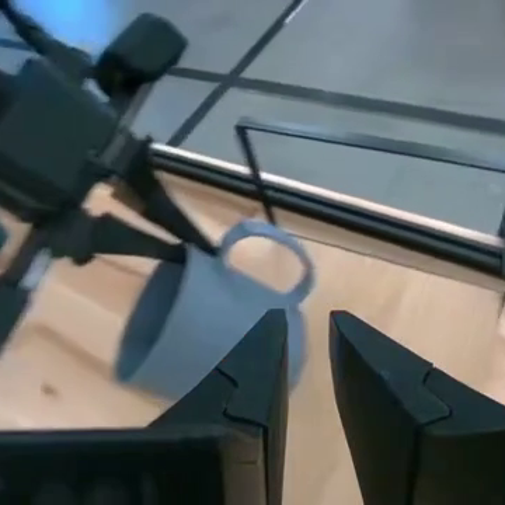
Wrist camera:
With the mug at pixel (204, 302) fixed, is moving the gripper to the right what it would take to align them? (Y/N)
N
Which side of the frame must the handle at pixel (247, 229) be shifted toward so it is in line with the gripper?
right
